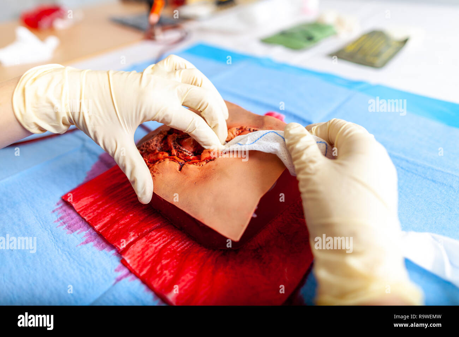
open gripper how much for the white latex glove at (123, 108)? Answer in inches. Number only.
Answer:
4.3
